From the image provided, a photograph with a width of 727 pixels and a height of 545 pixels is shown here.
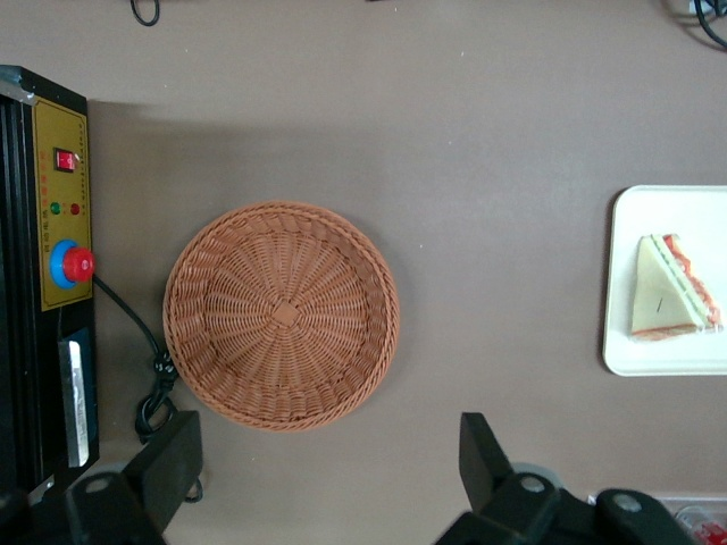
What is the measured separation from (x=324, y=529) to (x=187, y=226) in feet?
1.554

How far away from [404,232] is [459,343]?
0.567 feet

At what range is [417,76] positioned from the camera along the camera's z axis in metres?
0.569

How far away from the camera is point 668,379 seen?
2.074 feet

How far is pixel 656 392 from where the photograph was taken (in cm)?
63.4

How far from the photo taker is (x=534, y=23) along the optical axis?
566mm

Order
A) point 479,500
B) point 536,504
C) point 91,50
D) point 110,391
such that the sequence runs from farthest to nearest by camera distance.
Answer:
point 110,391
point 91,50
point 479,500
point 536,504

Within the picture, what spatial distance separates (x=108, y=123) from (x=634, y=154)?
0.694 metres

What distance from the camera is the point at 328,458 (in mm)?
628

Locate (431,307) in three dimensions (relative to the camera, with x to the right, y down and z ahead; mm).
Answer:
(89, 39, 606)

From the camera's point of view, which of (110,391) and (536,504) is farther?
(110,391)

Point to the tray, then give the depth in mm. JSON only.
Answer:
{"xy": [623, 341], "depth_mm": 620}

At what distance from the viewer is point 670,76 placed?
581 mm

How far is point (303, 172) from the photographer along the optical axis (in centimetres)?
57.8

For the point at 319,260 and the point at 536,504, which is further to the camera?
the point at 319,260

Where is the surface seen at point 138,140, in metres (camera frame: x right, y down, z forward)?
(-0.295, -0.179, 0.565)

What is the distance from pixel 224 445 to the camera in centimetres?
61.9

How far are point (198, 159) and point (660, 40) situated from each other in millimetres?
624
